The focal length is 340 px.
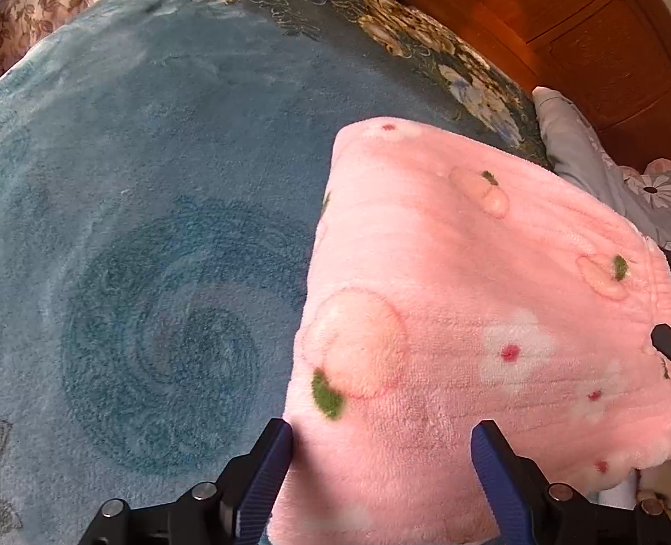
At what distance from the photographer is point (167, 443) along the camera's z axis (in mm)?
120

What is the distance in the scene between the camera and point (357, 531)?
9.2cm

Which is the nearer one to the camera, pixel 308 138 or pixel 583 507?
pixel 583 507

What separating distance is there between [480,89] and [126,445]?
0.69 meters

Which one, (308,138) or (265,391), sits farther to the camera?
(308,138)

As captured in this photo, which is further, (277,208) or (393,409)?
(277,208)

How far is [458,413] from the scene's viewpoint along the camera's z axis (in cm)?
10.7

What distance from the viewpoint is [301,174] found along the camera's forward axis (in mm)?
225

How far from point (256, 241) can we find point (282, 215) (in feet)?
0.09

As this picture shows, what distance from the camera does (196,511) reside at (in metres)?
0.06

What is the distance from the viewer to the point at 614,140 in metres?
0.75

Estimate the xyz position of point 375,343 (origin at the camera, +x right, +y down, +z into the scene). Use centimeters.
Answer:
(1.4, 2.4, 11.1)

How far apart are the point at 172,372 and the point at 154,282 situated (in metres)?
0.04

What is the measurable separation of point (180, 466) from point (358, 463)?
8.2cm

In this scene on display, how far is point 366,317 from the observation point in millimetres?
115

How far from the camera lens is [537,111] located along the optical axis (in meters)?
0.65

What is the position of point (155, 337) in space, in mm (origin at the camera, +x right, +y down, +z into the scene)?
(-84, 26, 138)

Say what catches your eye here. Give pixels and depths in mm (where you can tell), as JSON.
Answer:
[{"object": "pink fleece garment", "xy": [460, 332], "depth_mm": 115}, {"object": "blue plush blanket", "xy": [126, 222], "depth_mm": 152}, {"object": "wooden headboard", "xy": [592, 47]}]
